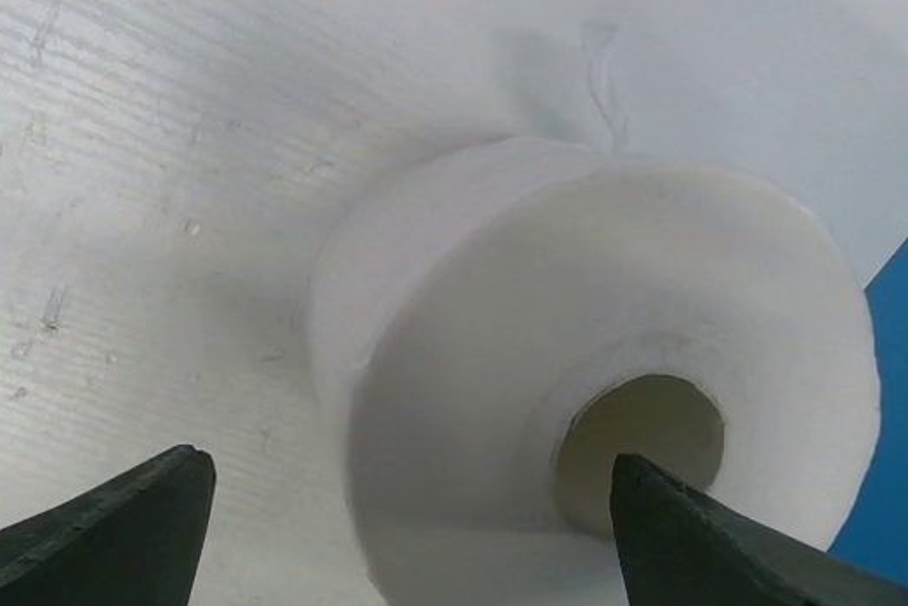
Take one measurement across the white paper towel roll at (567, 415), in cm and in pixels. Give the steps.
Real size ~ 10.5 cm
Edges: (344, 476), (870, 334)
Size in the image = sqrt((870 - 344)**2 + (476 - 334)**2) = 545 px
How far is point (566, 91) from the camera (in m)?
0.218
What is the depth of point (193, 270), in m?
0.211
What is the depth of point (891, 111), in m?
0.244
